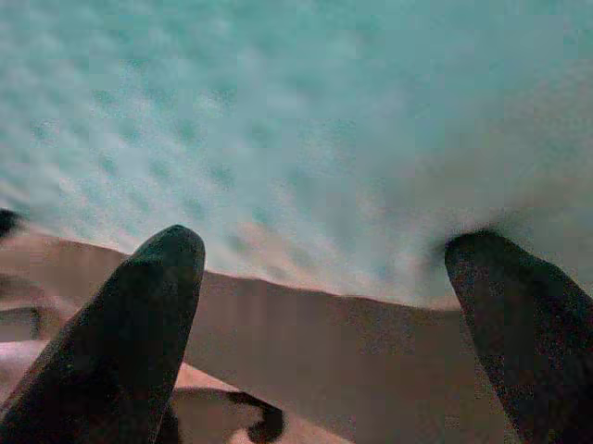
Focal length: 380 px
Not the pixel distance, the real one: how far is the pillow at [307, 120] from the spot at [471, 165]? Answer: 4.3 centimeters.
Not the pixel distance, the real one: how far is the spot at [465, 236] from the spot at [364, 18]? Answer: 5.7 centimeters.
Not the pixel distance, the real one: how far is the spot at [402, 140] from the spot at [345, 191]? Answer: 2.1 centimeters.
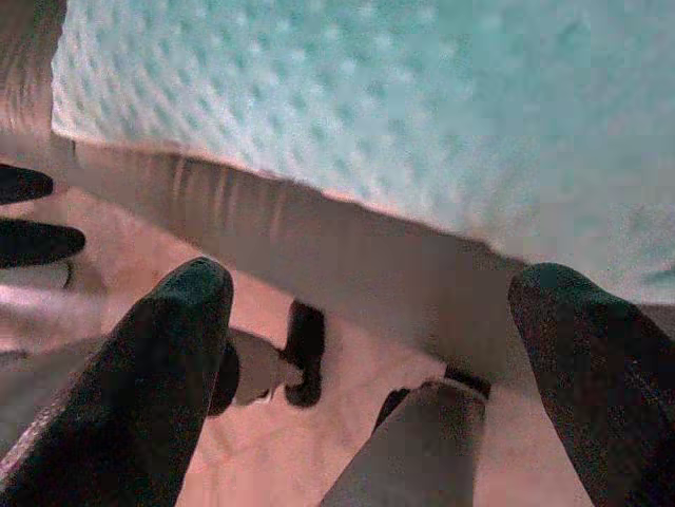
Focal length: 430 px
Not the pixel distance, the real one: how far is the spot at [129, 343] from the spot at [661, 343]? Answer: 8.2 centimeters.
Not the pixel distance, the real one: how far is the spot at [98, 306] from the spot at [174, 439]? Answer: 101.3 centimeters.
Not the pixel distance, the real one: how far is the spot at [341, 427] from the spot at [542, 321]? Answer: 67.6 centimeters.
